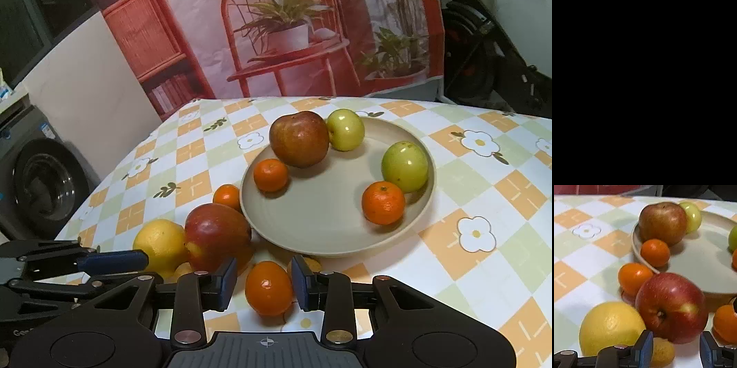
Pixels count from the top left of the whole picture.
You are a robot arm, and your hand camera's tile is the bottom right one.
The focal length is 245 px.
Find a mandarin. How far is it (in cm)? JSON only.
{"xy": [633, 279], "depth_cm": 25.2}
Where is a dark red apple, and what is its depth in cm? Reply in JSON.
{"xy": [662, 223], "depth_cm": 30.3}
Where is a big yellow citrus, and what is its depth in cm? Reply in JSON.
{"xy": [610, 329], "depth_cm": 17.3}
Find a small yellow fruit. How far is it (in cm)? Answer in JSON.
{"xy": [664, 353], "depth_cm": 19.7}
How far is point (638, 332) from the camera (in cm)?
18.4
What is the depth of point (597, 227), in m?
0.363
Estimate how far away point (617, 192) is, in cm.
110.2
